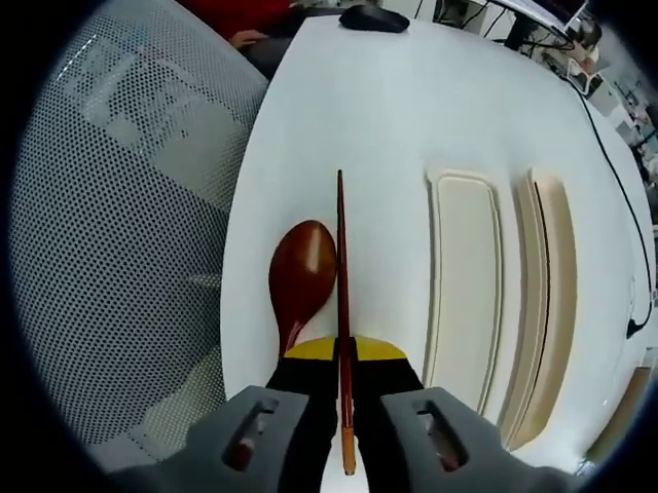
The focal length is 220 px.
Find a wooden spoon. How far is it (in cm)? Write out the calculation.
Pixel: (302, 267)
Endpoints: (269, 288), (332, 288)
Apparent size = 332 - 269 = 63 px
Physical size ≈ 3.8 cm
Depth = focal length · physical size / apparent size = 220 · 3.8 / 63 = 13.3 cm
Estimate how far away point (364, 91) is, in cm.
16.5
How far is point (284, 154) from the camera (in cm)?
15.5
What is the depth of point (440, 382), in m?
0.112
